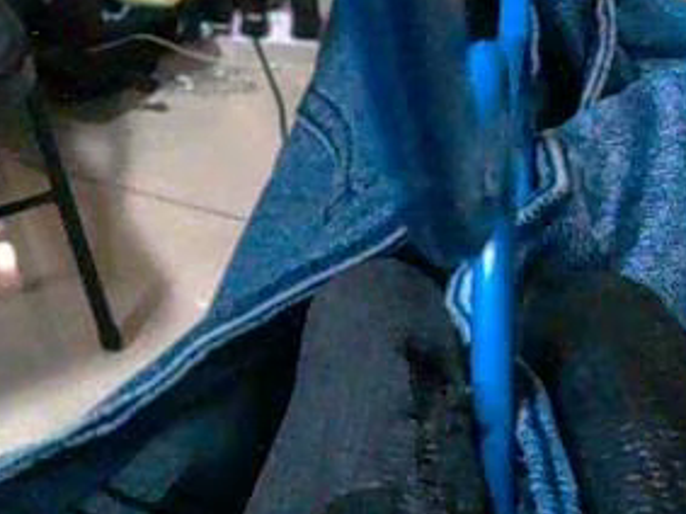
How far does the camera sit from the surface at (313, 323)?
About 8.6 centimetres
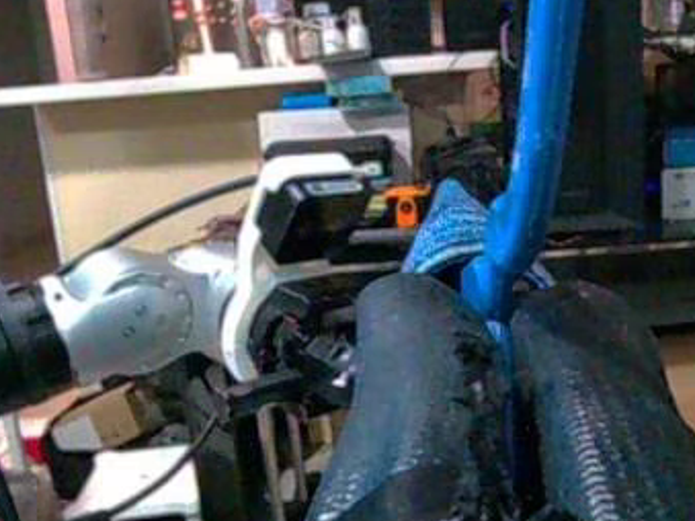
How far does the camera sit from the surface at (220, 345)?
About 45.3 centimetres
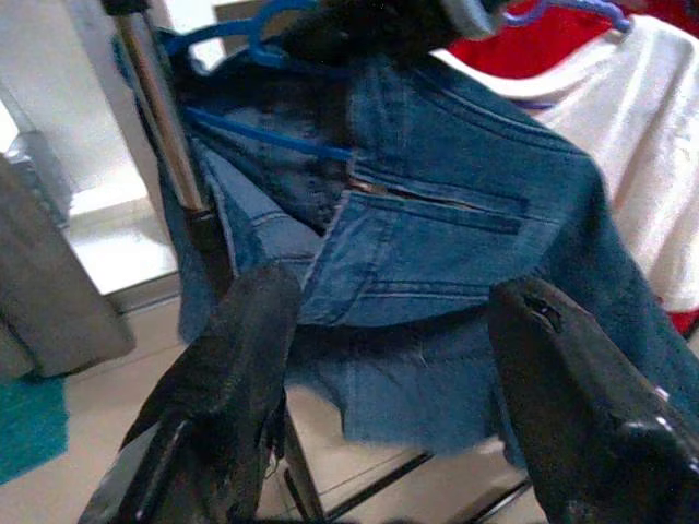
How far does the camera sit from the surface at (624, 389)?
About 6.2 centimetres
